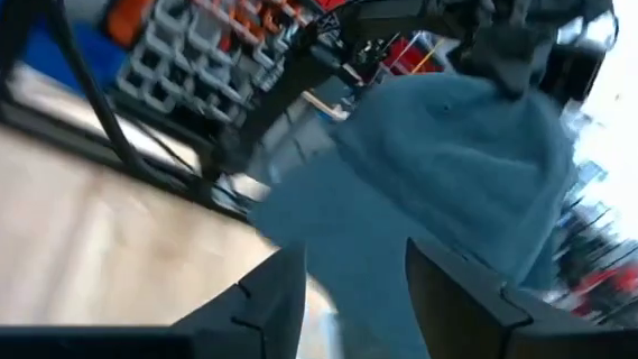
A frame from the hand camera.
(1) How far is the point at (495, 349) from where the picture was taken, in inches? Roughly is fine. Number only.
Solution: 2
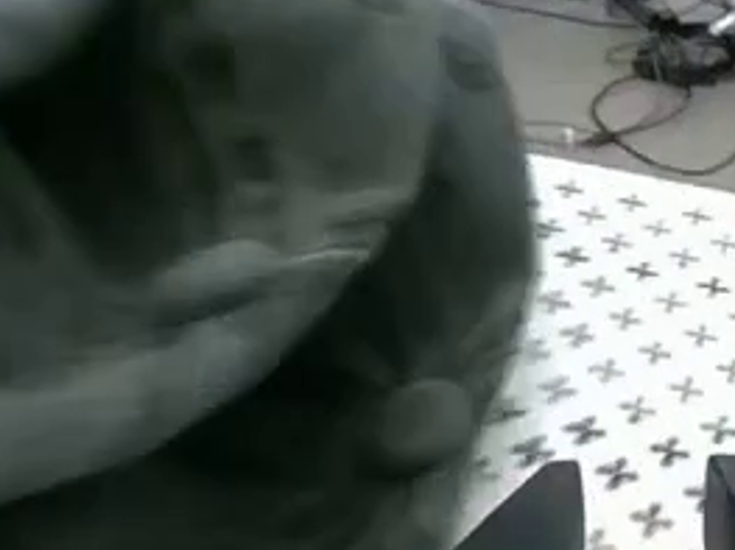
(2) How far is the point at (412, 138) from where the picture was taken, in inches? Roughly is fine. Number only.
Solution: 6
